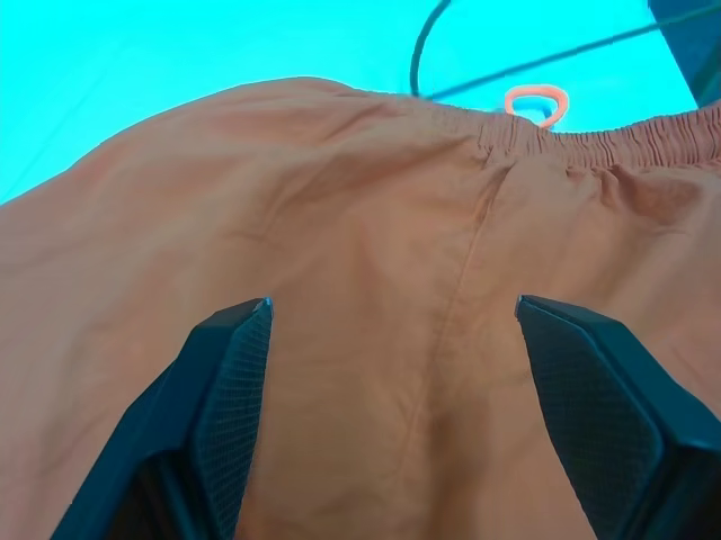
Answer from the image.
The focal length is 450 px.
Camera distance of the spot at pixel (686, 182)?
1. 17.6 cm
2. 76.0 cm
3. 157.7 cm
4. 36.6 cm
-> 1
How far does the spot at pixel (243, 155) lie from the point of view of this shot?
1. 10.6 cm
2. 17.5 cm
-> 2
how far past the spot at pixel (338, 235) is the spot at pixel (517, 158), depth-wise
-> 2.7 cm
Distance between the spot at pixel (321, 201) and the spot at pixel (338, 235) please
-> 1.5 cm
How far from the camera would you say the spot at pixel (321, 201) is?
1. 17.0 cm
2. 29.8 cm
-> 1
